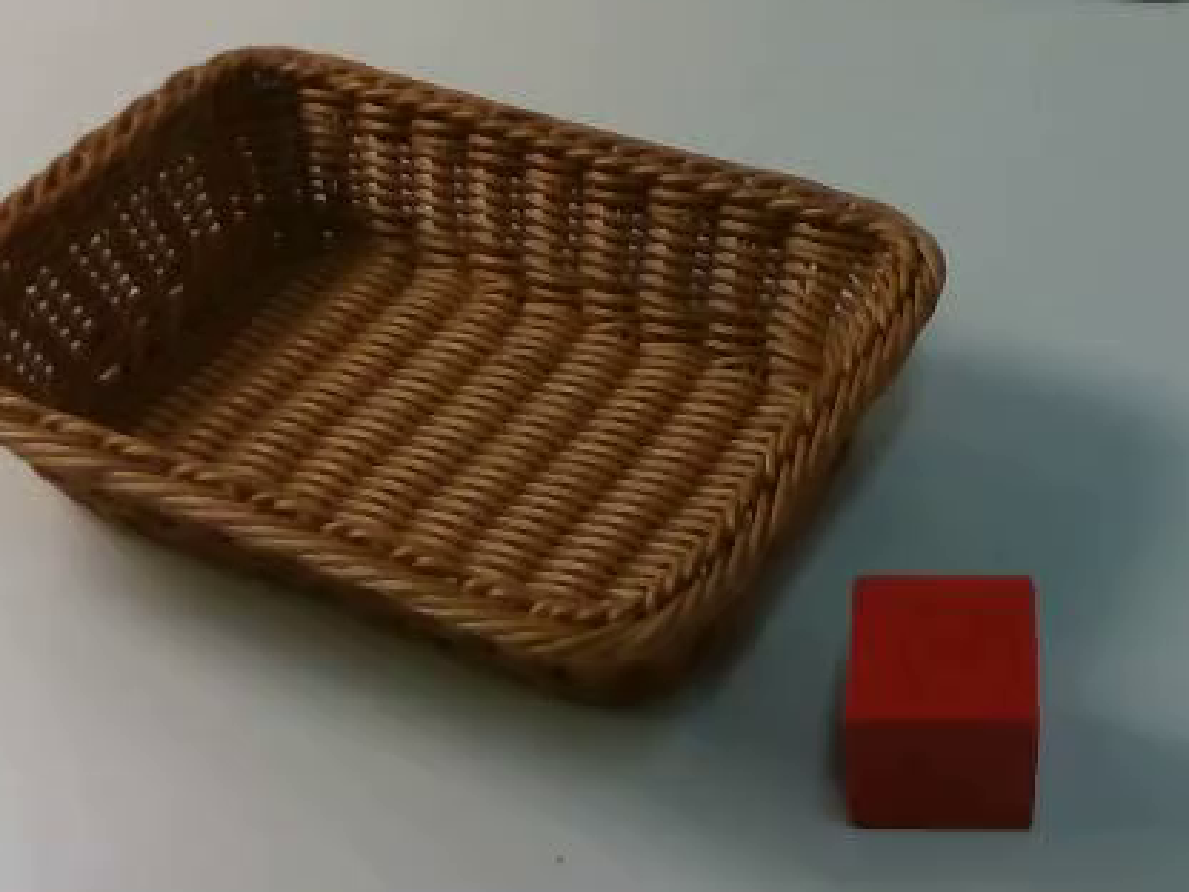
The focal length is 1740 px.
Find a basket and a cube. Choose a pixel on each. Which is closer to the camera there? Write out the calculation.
Basket: at (498, 375), depth ≈ 60.0 cm
Cube: at (944, 696), depth ≈ 43.9 cm
Compare the depths: 43.9 < 60.0
Closer to the camera: cube
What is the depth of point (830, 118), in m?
0.70
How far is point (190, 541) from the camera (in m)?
0.55
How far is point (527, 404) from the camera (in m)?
0.59
